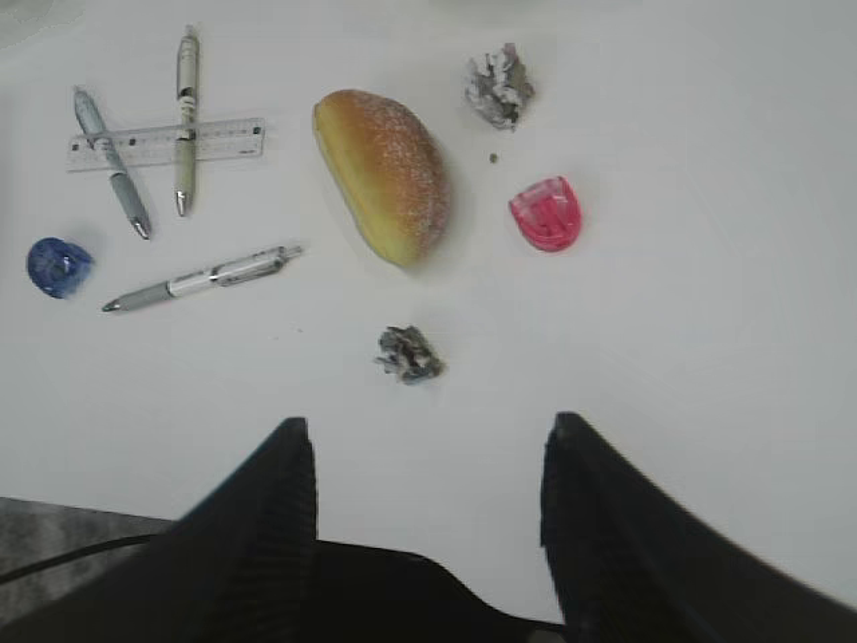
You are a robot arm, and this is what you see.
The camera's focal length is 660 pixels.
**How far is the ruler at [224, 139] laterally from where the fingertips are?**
I need to move sideways to line up with the ruler at [224, 139], and the move is 13.2 centimetres to the left.

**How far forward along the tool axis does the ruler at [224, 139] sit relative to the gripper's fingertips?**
Projected onto the approach axis, the distance from the fingertips to the ruler at [224, 139] comes to 36.5 centimetres.

